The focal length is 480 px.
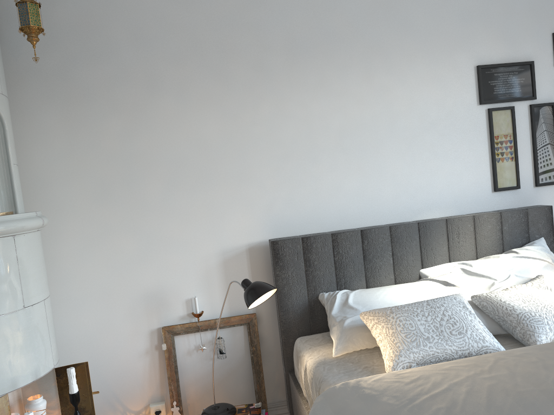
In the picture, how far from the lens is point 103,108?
2572 millimetres

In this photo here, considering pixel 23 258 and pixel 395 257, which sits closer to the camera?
pixel 23 258

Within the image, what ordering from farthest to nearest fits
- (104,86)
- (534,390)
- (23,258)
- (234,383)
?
(234,383), (104,86), (23,258), (534,390)

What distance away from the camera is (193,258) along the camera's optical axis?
8.81ft

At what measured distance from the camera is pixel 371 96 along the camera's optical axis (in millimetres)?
2782

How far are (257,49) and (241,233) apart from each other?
1.03 metres

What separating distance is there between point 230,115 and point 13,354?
1563 millimetres

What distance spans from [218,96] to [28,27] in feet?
3.15

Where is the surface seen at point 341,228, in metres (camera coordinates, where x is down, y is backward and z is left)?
(0.07, -2.80, -0.38)

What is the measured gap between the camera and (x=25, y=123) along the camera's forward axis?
252 centimetres

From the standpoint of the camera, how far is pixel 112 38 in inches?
101

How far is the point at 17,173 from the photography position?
217cm

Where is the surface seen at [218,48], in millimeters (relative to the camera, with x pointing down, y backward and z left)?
(-923, -2643, 320)

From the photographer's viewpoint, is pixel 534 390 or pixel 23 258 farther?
pixel 23 258

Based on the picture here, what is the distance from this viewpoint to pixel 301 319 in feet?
8.61

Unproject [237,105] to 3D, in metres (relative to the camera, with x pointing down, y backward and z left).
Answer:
(-0.62, -2.67, 0.22)

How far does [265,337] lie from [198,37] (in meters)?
1.73

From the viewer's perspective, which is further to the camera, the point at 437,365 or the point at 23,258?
the point at 23,258

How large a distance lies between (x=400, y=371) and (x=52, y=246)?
188 cm

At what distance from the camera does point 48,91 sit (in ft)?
8.29

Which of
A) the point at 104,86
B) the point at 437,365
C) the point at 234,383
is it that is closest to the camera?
the point at 437,365

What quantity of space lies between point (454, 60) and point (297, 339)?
1.87 m

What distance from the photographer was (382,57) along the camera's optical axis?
278cm
